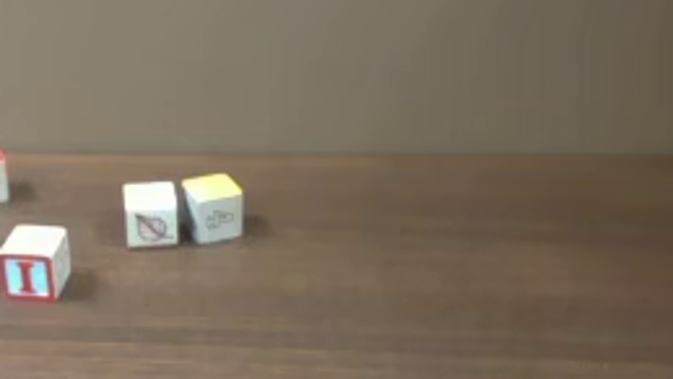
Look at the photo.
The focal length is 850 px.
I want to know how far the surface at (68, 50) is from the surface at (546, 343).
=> ~37.4 cm
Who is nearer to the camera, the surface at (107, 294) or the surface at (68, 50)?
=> The surface at (107, 294) is nearer the lens.
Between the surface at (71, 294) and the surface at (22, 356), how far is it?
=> Just about 5.6 cm.
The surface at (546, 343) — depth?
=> Approximately 44.5 cm.
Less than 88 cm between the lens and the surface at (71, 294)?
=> Yes
